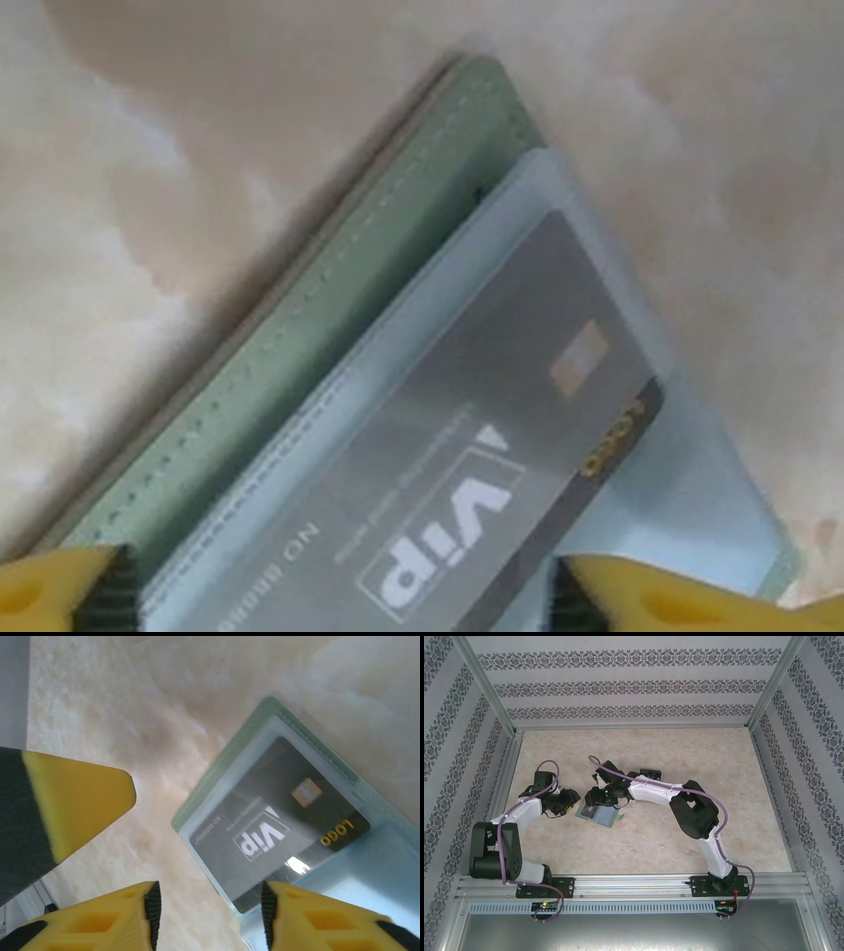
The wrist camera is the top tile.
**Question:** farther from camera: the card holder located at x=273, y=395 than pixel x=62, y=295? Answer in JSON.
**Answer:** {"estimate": true}

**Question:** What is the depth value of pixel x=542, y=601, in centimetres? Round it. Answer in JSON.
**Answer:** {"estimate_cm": 20}

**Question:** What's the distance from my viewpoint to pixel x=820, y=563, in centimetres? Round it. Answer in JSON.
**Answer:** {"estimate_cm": 27}

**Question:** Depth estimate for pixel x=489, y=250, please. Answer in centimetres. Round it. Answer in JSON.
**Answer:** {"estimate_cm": 16}

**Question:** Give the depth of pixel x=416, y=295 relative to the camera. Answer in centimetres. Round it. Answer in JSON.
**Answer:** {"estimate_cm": 15}

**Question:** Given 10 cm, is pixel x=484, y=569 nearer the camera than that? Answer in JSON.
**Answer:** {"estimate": false}

